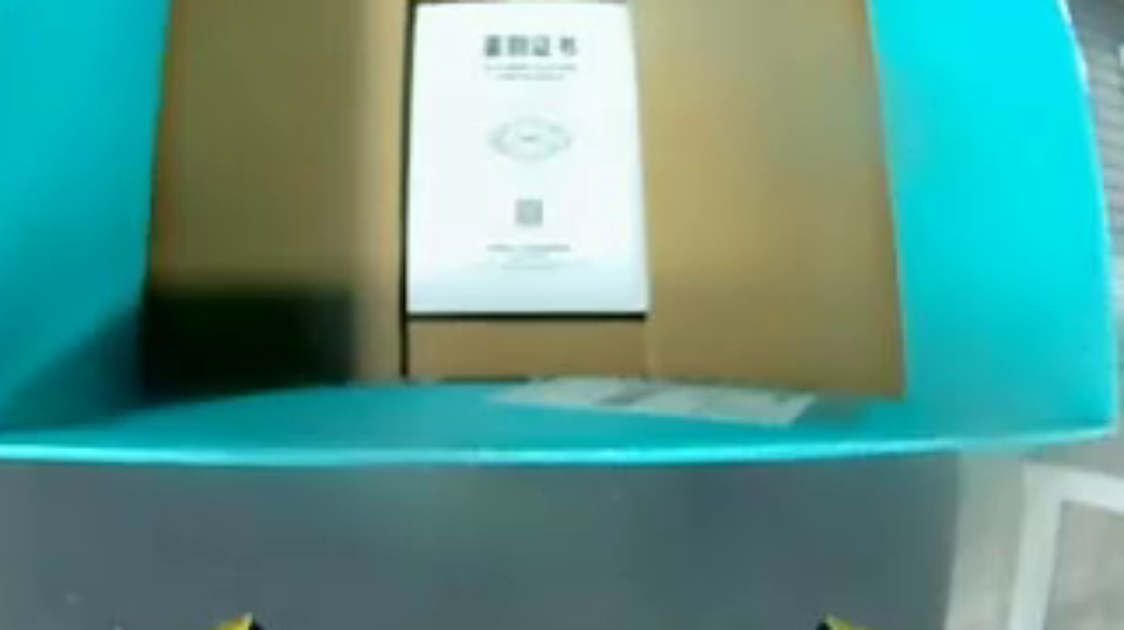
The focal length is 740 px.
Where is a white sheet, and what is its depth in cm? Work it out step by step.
Location: (526, 162)
Edges: (412, 160), (639, 156)
Apparent size = sqrt((639 - 412)^2 + (160 - 156)^2) = 227 px
Real size: about 11.1 cm
Distance from the camera = focal length * real size / apparent size = 740 * 11.1 / 227 = 36.2 cm
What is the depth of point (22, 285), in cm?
23.4
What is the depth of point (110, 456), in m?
0.192
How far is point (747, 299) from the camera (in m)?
0.348
